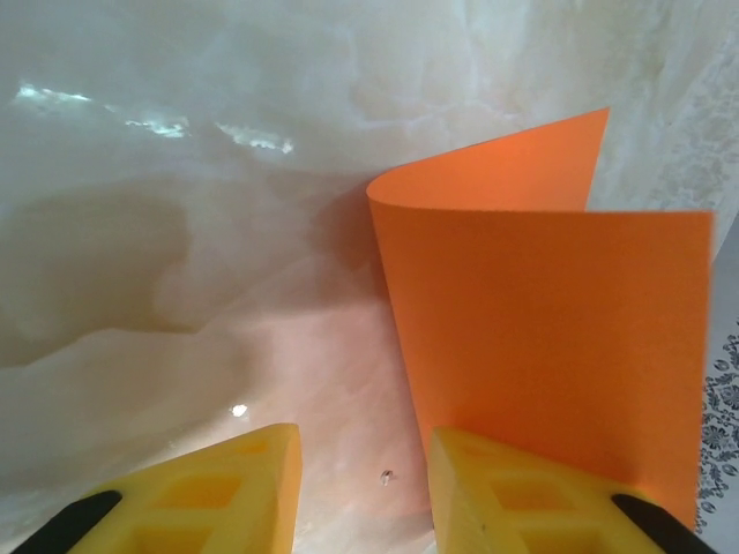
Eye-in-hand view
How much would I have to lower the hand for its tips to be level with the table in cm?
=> 2.6 cm
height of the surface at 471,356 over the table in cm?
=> 3.7 cm
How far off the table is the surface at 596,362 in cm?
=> 5.7 cm
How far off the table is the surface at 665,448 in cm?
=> 7.0 cm
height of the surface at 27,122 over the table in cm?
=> 0.0 cm
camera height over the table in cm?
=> 7.4 cm
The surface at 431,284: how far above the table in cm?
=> 2.6 cm
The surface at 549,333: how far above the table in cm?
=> 5.0 cm
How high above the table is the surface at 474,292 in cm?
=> 3.6 cm
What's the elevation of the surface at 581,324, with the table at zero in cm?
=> 5.4 cm
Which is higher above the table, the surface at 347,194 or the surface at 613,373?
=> The surface at 613,373
